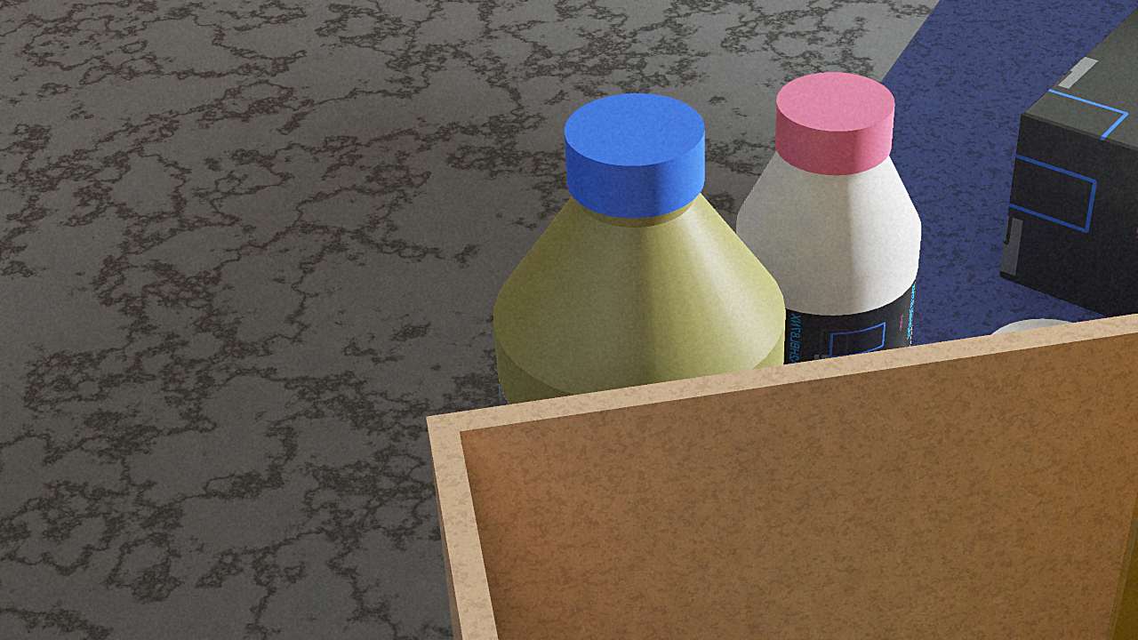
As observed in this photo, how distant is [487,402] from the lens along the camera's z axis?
5.201 feet

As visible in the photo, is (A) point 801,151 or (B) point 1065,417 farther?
(A) point 801,151

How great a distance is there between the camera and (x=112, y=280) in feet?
5.801

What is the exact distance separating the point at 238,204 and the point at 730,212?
0.537 metres

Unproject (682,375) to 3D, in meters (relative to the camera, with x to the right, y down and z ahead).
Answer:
(0.024, 0.012, 0.367)

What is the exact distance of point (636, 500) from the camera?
0.368 metres

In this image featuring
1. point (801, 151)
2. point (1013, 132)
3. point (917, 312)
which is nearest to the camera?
point (801, 151)

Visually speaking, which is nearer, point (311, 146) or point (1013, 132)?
point (1013, 132)

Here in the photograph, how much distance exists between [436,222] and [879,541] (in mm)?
1463

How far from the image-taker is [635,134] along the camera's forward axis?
1.190ft

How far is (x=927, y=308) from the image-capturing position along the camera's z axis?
1.872 feet

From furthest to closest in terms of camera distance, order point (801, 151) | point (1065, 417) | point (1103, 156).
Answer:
1. point (1103, 156)
2. point (801, 151)
3. point (1065, 417)

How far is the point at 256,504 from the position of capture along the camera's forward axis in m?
1.488

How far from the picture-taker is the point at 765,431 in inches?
14.26

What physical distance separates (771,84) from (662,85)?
0.423 feet

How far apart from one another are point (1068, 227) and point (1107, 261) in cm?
1.7

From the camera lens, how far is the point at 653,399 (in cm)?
35.3

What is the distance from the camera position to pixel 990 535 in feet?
1.291

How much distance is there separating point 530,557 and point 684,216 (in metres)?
0.081

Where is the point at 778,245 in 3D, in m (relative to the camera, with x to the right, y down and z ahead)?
(0.055, -0.019, 0.445)

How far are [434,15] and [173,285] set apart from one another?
2.050 feet

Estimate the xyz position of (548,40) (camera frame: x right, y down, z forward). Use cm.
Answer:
(-2.5, -35.1, 214.3)

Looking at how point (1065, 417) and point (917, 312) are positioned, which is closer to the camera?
point (1065, 417)
